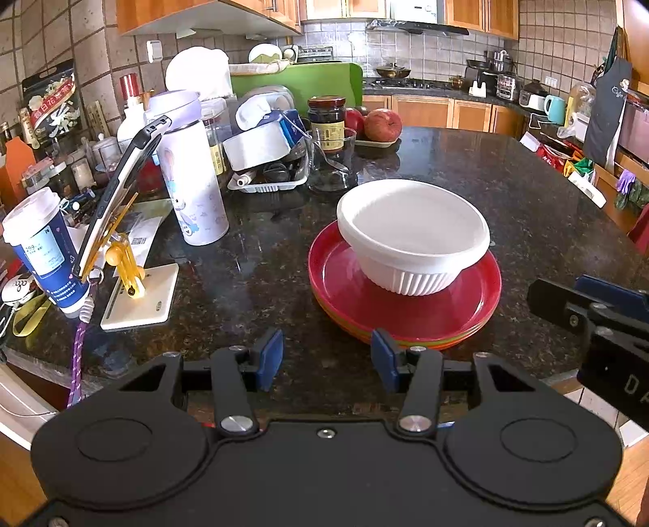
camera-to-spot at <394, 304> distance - 10.3 inches
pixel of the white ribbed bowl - <414, 233>
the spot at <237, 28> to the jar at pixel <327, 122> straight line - 50.7 inches
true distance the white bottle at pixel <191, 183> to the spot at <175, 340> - 7.0 inches
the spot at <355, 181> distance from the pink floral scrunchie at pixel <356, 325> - No pink floral scrunchie in view
